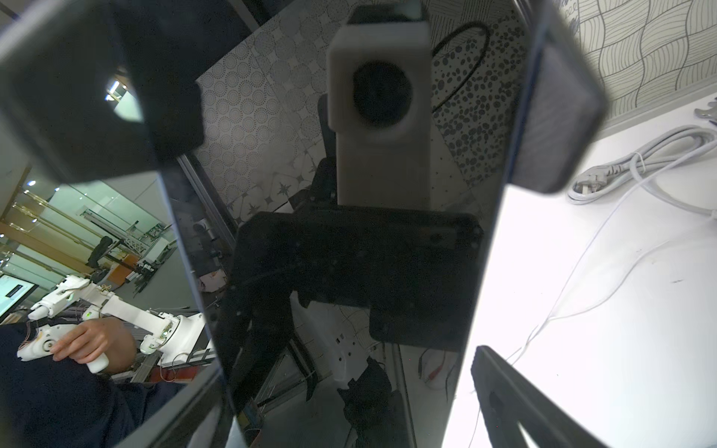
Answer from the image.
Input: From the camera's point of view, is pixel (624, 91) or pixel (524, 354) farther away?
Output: pixel (624, 91)
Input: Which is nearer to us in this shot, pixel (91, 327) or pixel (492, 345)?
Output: pixel (492, 345)
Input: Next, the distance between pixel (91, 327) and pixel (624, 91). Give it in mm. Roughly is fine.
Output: roughly 1290 millimeters
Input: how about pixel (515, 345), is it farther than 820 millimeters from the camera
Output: no
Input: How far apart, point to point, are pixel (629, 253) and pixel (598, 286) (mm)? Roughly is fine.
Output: roughly 61 millimeters
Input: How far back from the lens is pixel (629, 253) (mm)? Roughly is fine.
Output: roughly 344 millimeters
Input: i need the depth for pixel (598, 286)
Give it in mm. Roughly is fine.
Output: roughly 343 millimeters
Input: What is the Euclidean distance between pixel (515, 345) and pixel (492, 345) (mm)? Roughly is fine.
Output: roughly 30 millimeters
